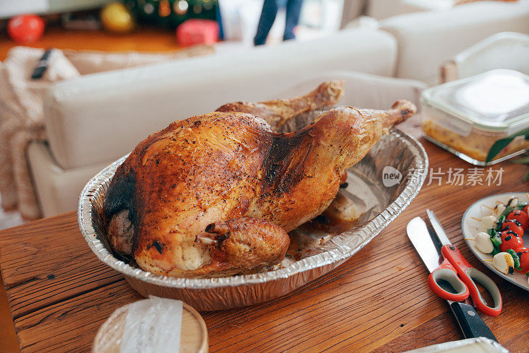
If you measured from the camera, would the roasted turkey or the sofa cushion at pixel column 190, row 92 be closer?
The roasted turkey.
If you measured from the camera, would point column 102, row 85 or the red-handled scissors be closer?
The red-handled scissors.
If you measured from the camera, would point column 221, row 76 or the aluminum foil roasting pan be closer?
The aluminum foil roasting pan.
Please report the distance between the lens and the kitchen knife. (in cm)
69.9 centimeters.
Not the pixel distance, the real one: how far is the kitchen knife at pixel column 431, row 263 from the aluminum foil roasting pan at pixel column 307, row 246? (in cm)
15.2 centimeters.
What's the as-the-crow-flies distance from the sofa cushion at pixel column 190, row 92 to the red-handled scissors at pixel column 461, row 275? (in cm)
67.7 centimeters.
